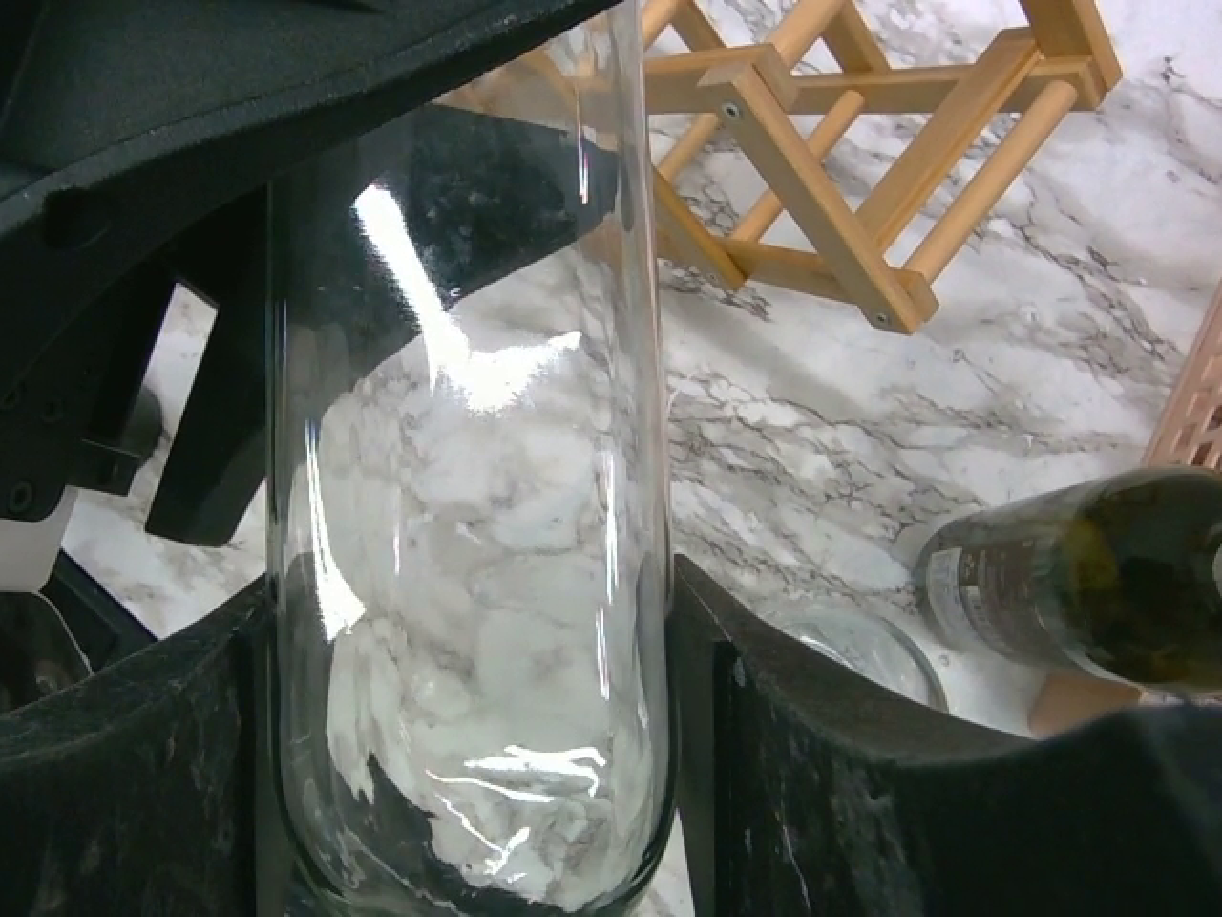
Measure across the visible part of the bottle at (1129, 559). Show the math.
Real span ≈ 6.8 cm
Opposite edges: (1106, 677), (1147, 469)
Span in pixels = √((1147 - 1106)² + (677 - 469)²) = 212 px
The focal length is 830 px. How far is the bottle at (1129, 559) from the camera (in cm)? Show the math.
Depth = focal length · real span / span in pixels = 830 · 6.8 / 212 = 26.6 cm
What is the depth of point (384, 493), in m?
0.117
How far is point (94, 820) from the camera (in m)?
0.062
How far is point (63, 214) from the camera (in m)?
0.093
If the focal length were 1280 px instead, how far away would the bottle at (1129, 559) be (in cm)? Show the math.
Depth = focal length · real span / span in pixels = 1280 · 6.8 / 212 = 41.1 cm
